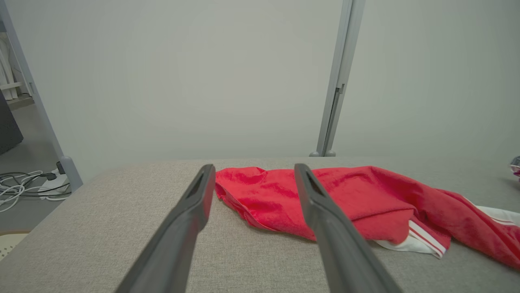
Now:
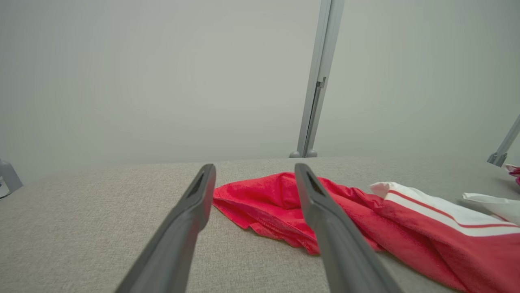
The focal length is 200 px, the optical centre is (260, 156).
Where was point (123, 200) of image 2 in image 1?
[181, 184]
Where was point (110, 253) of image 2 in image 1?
hidden
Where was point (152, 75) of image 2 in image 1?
[191, 84]
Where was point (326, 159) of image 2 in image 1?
[342, 158]
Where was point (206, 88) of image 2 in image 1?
[237, 95]
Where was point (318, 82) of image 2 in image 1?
[337, 88]
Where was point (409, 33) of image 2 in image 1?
[426, 41]
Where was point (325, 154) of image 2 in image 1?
[343, 154]
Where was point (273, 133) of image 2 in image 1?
[294, 134]
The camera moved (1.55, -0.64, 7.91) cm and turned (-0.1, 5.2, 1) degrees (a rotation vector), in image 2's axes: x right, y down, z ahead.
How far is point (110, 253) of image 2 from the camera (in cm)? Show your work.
Same point in image 1: hidden, so can't triangulate
Depth by eye ≈ 20.3 cm
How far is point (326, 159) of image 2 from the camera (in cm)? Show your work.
Same point in image 1: (342, 158)
Lens distortion: small
Without the rotation = (342, 158) rotated by (0.1, -5.2, -1) degrees = (322, 156)
Parallax in x = 322 - 326 = -4 px, too small to triangulate
Depth by eye ≈ 44.0 cm
